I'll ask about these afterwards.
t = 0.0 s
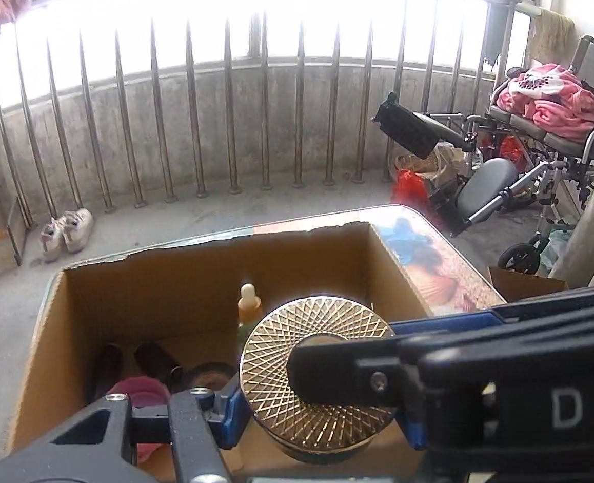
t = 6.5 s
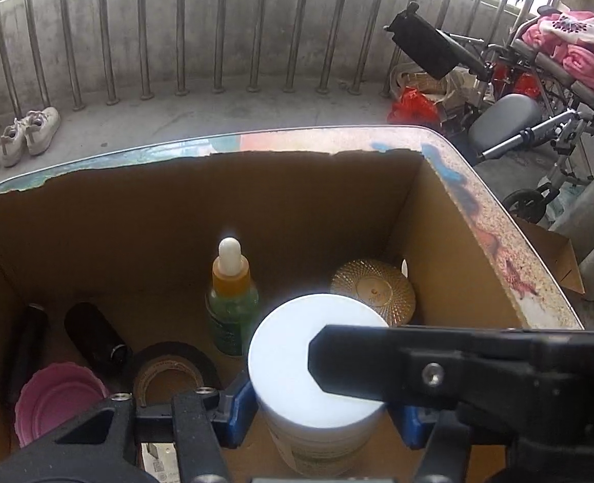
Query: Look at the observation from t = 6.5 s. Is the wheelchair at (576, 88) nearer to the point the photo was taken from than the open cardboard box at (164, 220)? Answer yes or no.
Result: no
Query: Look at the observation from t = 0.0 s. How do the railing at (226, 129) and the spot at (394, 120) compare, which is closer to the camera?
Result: The spot at (394, 120), I think.
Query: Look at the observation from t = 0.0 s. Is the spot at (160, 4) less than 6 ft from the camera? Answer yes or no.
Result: yes
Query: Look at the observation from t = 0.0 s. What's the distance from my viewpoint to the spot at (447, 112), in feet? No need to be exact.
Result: I'd say 6 ft.
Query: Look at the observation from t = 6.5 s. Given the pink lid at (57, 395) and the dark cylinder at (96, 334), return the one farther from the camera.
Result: The dark cylinder.
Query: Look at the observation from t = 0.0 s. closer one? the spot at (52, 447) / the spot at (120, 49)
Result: The spot at (52, 447), it seems.
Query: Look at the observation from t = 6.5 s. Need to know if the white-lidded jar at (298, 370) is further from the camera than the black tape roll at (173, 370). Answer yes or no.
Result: no
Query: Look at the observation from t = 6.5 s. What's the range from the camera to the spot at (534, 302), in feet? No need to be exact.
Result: That's 1 ft.
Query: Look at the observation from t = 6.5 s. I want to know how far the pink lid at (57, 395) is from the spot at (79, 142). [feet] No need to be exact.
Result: ~4 ft
